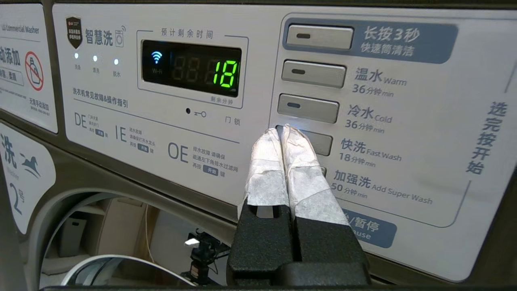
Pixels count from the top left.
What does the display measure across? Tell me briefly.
Probably around 2.9cm.
